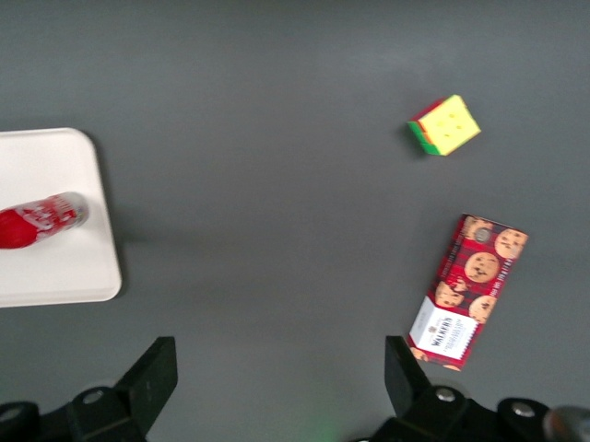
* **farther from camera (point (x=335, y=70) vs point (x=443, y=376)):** Point (x=443, y=376).
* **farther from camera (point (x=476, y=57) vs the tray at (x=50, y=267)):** The tray at (x=50, y=267).
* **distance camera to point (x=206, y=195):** 530 mm.
